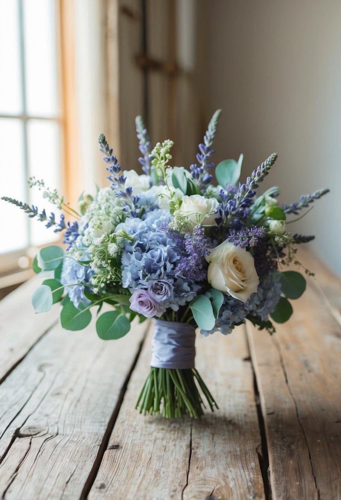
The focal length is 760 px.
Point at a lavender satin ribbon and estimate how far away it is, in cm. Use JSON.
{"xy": [173, 345], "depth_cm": 98.1}
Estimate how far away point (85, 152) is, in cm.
190.1
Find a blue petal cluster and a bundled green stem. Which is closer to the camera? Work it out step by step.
Blue petal cluster: at (154, 258), depth: about 90.4 cm
Bundled green stem: at (174, 394), depth: about 100.8 cm
Depths: 90.4 < 100.8
Closer: blue petal cluster
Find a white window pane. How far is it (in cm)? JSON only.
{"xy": [43, 171], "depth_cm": 189.4}
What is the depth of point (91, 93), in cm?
188.8
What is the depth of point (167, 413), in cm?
100.3
